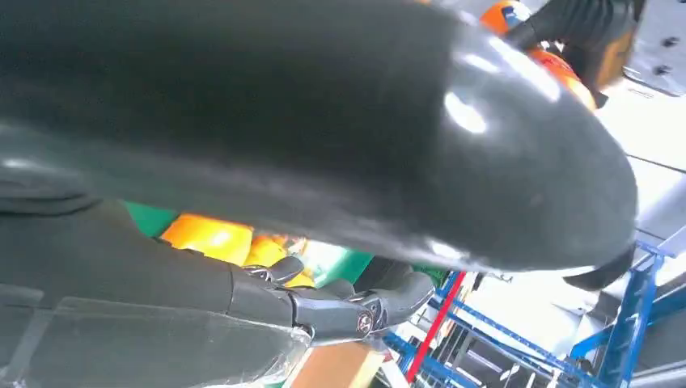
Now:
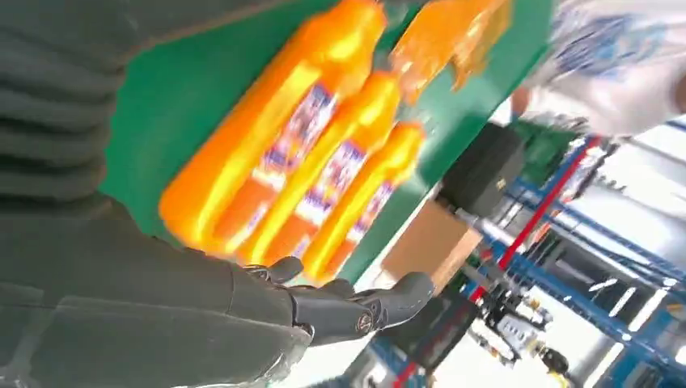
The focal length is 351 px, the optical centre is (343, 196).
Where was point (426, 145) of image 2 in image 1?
[322, 277]
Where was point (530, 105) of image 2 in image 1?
hidden
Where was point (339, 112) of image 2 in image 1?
hidden
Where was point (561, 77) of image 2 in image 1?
hidden
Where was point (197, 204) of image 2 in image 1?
out of view
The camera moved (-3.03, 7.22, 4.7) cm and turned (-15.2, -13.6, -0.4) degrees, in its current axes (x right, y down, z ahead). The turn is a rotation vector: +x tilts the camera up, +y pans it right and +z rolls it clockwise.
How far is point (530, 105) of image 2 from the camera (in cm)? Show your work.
Match in image 1: hidden, so can't triangulate
Depth by eye ≈ 97.2 cm
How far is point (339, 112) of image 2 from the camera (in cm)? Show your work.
Match in image 1: hidden, so can't triangulate
Depth by eye ≈ 36.5 cm
